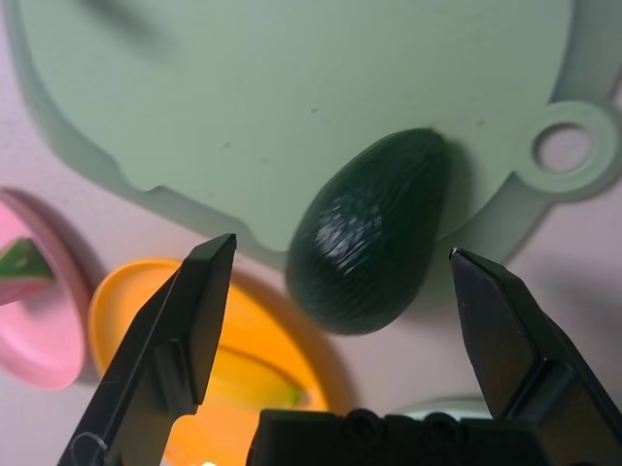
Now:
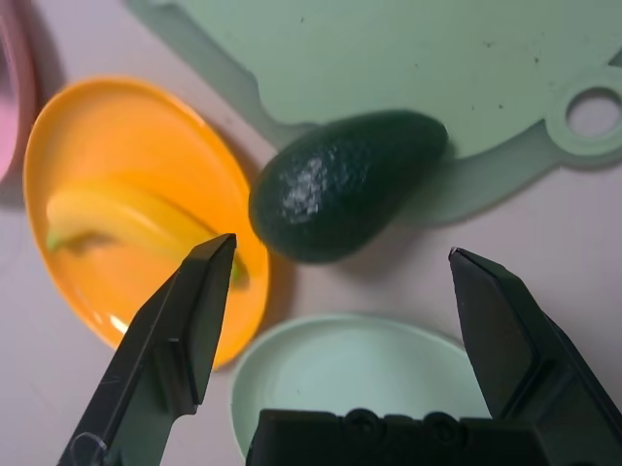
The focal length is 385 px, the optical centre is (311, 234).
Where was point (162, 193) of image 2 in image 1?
hidden
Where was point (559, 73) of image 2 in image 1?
[508, 126]
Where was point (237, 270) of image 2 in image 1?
[295, 390]
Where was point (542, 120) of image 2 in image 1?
[513, 173]
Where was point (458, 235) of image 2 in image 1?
hidden
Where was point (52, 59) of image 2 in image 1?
[89, 257]
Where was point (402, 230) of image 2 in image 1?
[430, 311]
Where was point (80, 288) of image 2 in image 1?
[170, 443]
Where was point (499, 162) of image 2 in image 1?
[491, 222]
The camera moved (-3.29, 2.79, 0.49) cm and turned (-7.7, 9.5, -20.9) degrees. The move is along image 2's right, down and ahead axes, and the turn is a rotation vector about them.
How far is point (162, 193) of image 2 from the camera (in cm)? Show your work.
In image 1: hidden, so can't triangulate
Depth by eye ≈ 24.8 cm
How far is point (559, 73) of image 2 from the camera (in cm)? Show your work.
In image 1: (508, 126)
Lens distortion: small
Corrected for the turn = (508, 126) rotated by (7.7, -9.5, 20.9) degrees = (472, 144)
Parallax in x = 472 − 559 = -87 px
Pixels from centre = 472 − 311 = 161 px
Depth = (focal length × move right − pixels from centre × move ahead) / parallax = (385 × (-3.29) − 161 × 0.49) / (-87) = (-1266.65 − 78.89) / (-87) = -1345.54 / (-87) = 15.5 cm
